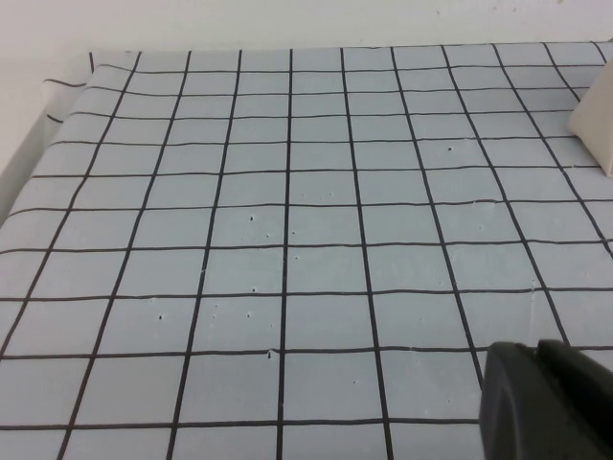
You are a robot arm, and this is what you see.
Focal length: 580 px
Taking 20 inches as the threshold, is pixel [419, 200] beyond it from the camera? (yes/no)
no
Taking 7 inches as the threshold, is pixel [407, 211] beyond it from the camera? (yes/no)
yes
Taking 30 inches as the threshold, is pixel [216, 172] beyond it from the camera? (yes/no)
no
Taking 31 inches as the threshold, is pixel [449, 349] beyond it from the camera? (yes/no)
no
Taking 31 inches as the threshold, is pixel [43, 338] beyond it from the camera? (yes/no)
no
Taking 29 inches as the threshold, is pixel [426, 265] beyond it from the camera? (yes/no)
no
